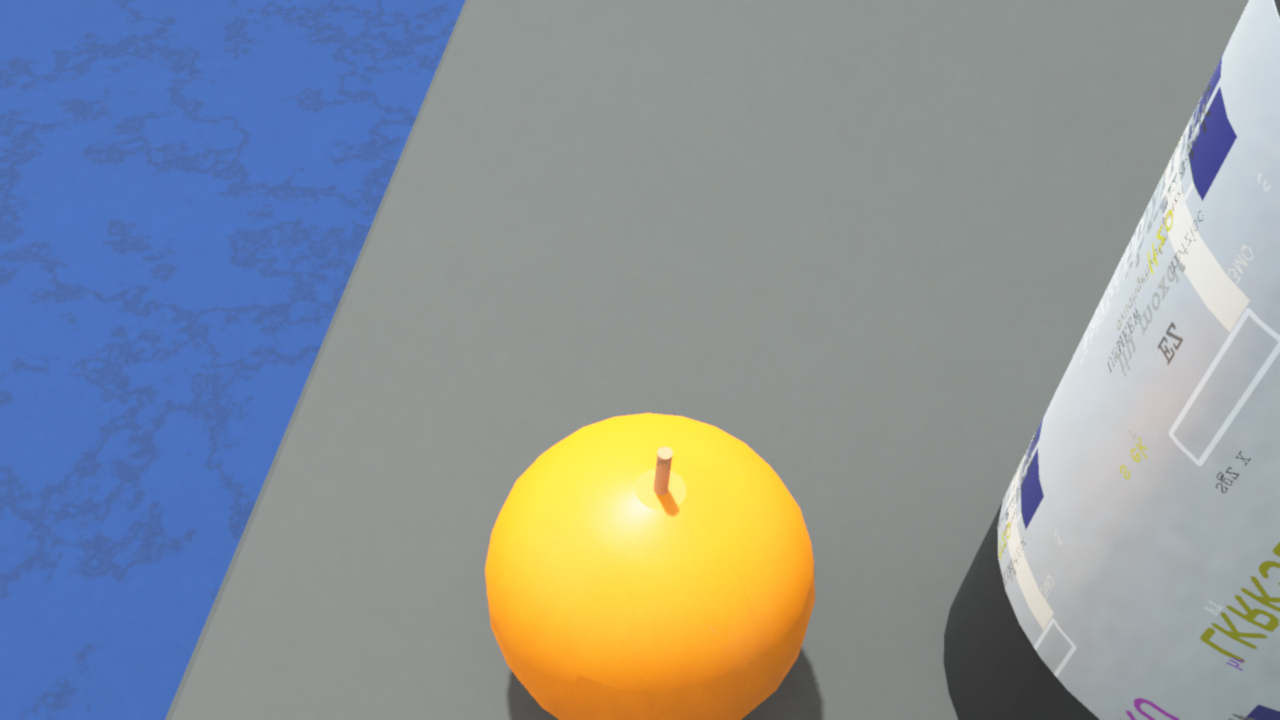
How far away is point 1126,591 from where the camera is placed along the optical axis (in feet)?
0.58

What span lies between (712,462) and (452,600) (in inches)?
2.85

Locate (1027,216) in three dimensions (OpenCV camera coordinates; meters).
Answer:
(0.109, -0.040, 0.338)

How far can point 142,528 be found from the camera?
96.7cm

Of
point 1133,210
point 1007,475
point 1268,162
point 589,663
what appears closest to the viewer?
point 1268,162

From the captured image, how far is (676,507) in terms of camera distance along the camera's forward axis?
199 millimetres

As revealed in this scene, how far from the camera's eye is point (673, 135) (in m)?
0.35

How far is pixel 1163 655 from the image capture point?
0.580ft

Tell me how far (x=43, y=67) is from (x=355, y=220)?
0.45 meters

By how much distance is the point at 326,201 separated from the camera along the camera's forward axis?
1237 mm

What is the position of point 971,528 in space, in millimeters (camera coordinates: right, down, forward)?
(74, 37, 267)

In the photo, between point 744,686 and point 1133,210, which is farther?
point 1133,210

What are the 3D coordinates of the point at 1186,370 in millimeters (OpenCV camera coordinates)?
(70, 1, 153)

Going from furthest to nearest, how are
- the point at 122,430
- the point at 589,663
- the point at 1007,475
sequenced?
1. the point at 122,430
2. the point at 1007,475
3. the point at 589,663

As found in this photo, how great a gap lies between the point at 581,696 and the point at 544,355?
0.11 metres

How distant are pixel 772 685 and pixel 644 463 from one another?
45mm

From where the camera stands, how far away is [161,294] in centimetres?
113.8

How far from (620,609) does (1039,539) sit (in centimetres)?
6.9

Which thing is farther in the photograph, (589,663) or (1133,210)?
(1133,210)

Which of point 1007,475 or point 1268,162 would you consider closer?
point 1268,162

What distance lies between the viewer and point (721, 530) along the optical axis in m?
0.20

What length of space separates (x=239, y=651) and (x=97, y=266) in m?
1.03

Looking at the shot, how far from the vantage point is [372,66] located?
4.575 ft
